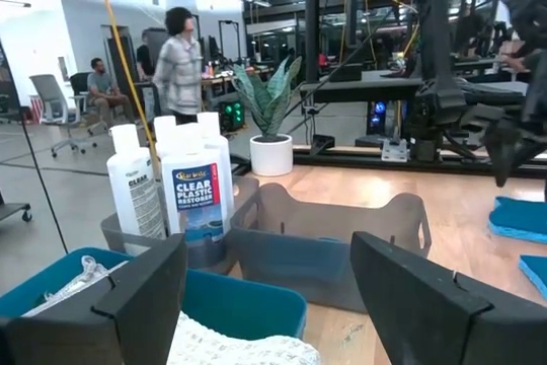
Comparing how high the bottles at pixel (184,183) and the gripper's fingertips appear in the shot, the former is higher.
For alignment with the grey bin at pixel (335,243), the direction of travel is right.
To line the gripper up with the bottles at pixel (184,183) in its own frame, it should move 2.6 in to the left and 2.3 in down.
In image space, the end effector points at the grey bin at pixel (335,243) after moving down.
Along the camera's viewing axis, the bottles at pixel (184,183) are 13.5 in out.
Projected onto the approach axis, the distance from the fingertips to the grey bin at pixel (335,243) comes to 6.4 in.
